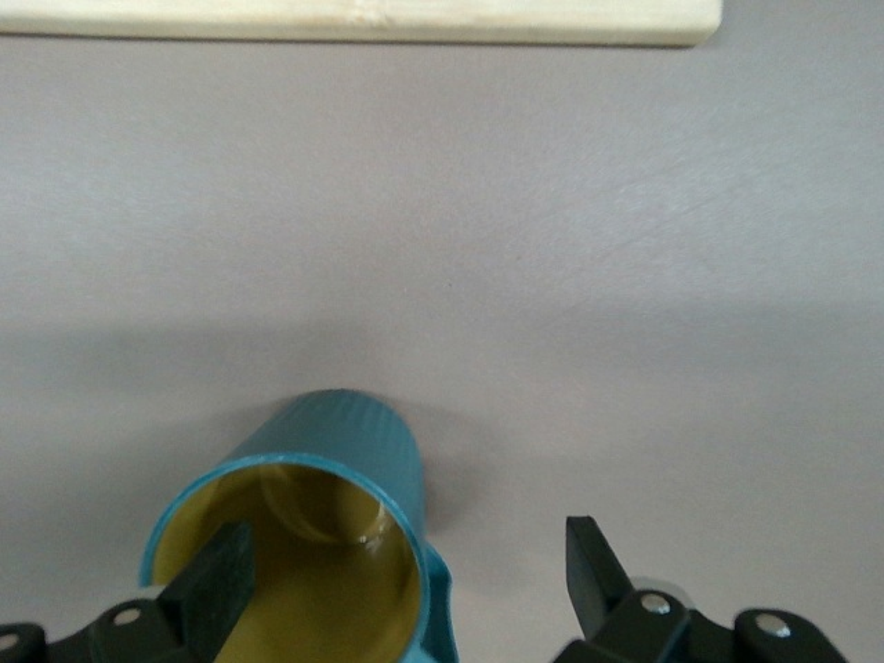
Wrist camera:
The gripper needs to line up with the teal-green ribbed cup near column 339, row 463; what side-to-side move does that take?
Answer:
Left by 2 centimeters
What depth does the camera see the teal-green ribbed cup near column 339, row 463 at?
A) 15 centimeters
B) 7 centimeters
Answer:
A)
